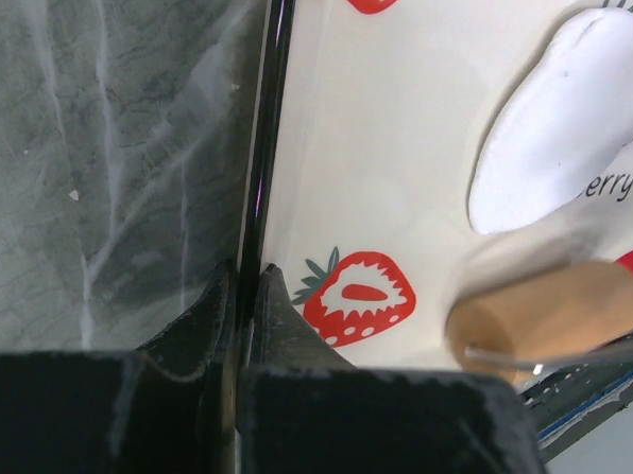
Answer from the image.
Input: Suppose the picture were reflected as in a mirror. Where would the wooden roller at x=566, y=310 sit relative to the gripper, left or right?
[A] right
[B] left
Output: [B]
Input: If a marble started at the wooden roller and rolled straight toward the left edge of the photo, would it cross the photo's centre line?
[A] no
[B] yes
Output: [B]
